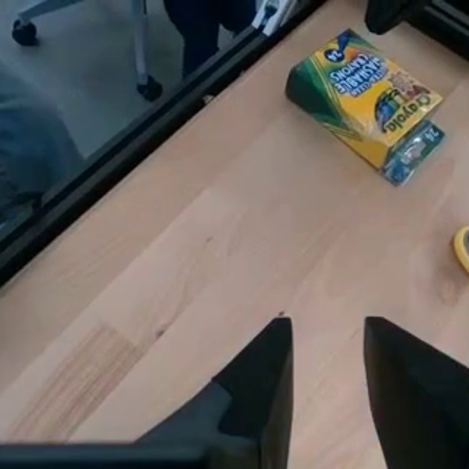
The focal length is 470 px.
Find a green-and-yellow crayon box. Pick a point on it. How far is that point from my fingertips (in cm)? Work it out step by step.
Where the fingertips would meet: at (336, 341), depth: about 10.9 cm
Green-and-yellow crayon box: at (348, 85), depth: about 34.9 cm
Ahead = object depth - fingertip depth = 34.9 - 10.9 = 24.0 cm
Right of the fingertips: about 3.2 cm
Down from the fingertips: about -14.9 cm
Total distance = sqrt(ahead^2 + right^2 + down^2) = sqrt(24.0^2 + 3.2^2 + (-14.9)^2) = 28.4 cm
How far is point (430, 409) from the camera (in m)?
0.07
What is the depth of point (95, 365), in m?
0.28
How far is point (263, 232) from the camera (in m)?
0.33
